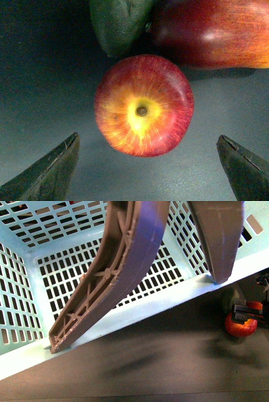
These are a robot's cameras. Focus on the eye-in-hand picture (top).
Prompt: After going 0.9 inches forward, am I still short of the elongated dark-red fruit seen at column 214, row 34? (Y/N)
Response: Y.

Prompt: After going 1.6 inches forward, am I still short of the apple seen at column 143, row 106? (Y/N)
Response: N.

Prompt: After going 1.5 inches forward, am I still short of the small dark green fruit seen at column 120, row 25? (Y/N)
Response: Y.

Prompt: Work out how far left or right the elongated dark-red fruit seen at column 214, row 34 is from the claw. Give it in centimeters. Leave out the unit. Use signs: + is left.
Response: -4.8

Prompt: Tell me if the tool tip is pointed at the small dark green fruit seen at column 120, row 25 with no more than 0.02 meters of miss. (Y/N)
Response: N.

